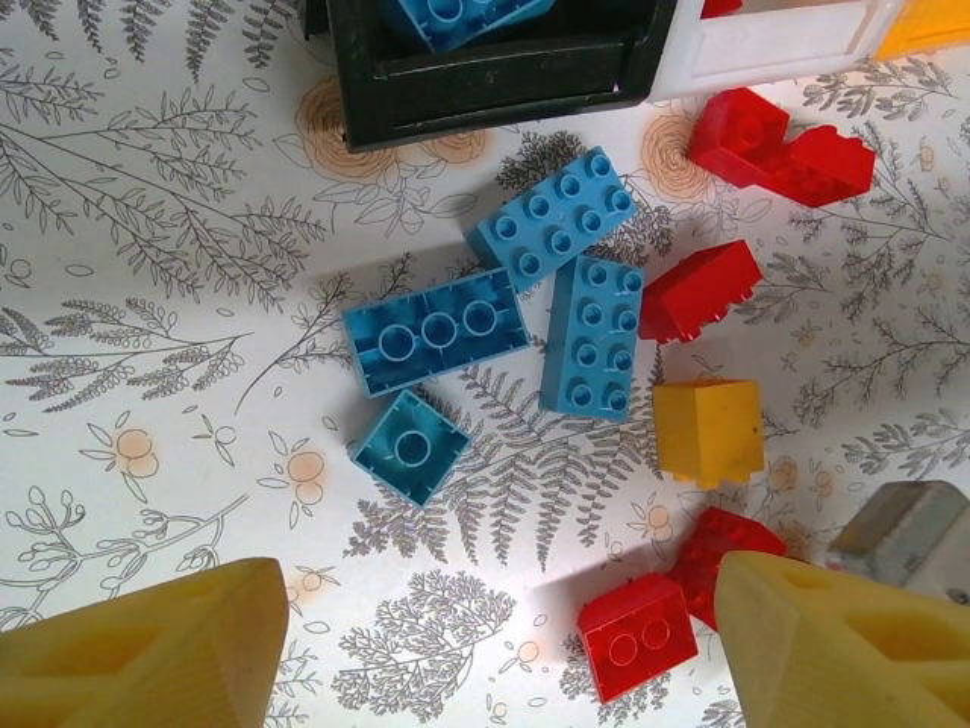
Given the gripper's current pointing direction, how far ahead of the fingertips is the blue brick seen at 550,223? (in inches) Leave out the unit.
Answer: 6.4
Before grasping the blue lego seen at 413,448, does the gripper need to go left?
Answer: Yes.
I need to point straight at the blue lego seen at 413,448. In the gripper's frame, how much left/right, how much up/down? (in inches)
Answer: left: 1.2, down: 1.9
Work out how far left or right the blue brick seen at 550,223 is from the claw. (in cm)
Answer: right: 2.1
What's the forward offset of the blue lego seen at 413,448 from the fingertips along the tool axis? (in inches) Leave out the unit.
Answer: 4.4
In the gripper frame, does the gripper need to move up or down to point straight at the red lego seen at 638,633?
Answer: down
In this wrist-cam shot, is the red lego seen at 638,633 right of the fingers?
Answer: Yes.
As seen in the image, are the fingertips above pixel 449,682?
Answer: Yes.
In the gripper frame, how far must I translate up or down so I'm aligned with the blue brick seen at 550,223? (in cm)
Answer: up: 2.1
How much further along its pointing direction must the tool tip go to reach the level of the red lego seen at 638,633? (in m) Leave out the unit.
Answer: 0.100
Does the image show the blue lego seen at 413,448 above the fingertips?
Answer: Yes.
